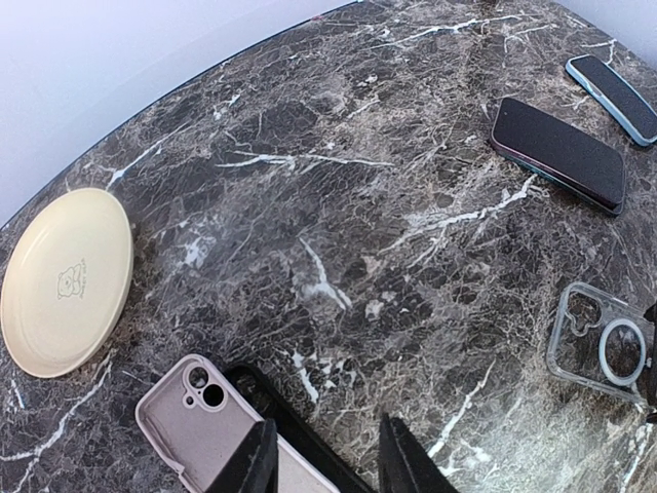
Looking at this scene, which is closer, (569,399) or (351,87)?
(569,399)

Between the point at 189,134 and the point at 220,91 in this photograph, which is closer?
the point at 189,134

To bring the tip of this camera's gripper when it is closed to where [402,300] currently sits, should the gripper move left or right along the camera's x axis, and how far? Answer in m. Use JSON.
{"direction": "right", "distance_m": 0.059}

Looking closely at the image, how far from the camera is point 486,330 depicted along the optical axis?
0.236 m

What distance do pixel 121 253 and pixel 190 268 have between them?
2.89 inches

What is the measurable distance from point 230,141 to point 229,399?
250 millimetres

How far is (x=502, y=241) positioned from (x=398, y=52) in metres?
0.265

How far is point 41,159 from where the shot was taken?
368mm

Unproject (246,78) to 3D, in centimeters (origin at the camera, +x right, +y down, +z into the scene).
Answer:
(-8.9, -20.6, 39.1)

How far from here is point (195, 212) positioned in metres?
0.315

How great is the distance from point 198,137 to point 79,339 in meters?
0.243

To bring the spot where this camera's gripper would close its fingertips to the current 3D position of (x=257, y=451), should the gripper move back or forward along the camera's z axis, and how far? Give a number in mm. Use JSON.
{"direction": "back", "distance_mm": 20}

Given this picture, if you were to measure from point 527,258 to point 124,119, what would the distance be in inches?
19.74

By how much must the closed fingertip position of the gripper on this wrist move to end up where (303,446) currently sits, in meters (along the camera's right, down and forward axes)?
(-0.014, 0.079, 0.119)

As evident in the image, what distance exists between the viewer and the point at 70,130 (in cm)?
37.1

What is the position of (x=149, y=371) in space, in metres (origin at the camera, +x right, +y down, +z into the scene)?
(-0.141, 0.102, 0.256)

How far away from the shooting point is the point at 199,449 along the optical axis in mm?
208

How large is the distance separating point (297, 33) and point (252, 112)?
166 millimetres

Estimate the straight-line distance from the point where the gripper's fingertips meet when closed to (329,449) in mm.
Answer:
147

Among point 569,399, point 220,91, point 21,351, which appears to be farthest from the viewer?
point 220,91

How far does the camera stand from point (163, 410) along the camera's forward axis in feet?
0.730

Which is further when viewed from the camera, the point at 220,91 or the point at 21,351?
the point at 220,91

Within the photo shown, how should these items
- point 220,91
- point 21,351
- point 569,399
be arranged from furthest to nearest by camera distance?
1. point 220,91
2. point 21,351
3. point 569,399

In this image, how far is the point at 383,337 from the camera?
246 millimetres

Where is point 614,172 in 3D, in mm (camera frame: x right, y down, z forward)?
(288, -74, 256)

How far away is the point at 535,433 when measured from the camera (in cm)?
19.7

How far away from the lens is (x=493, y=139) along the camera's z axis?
282 millimetres
